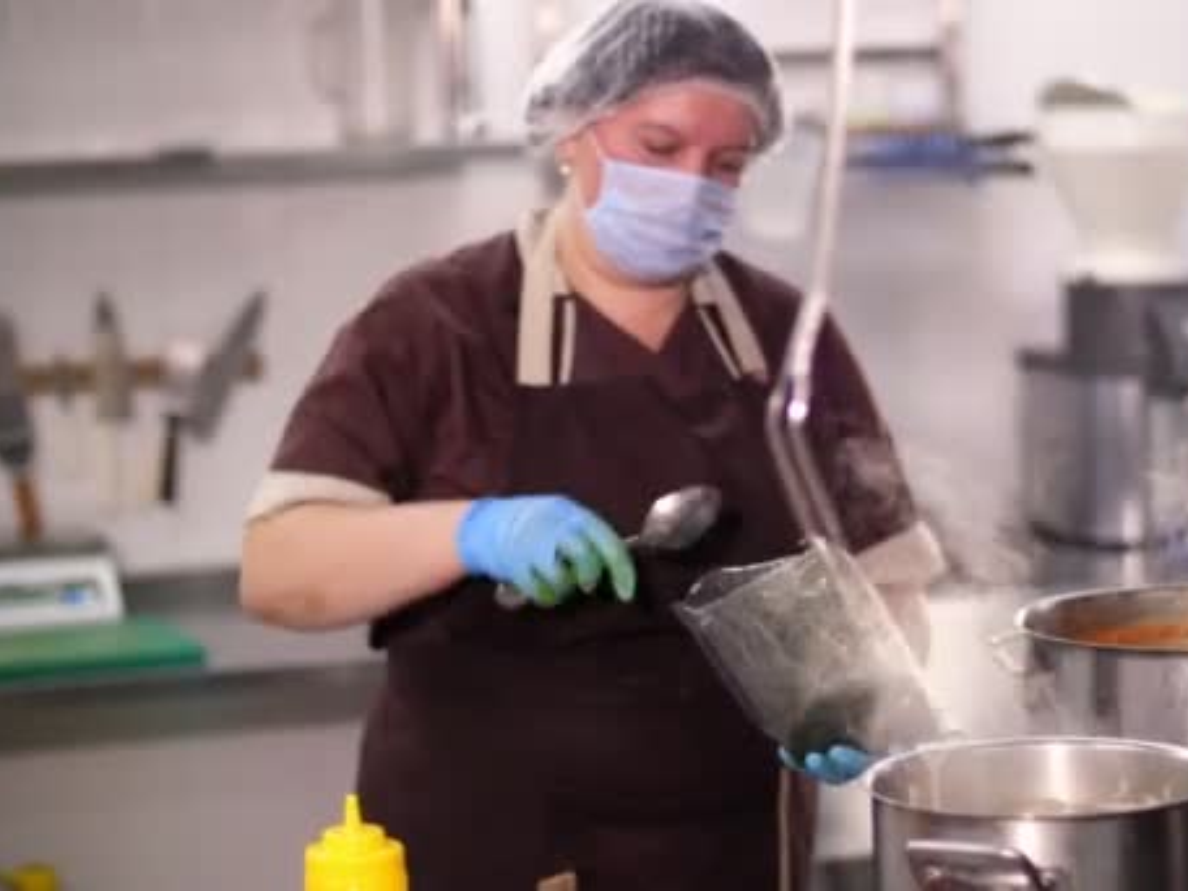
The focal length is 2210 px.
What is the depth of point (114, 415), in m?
2.932
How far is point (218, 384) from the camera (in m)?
2.965
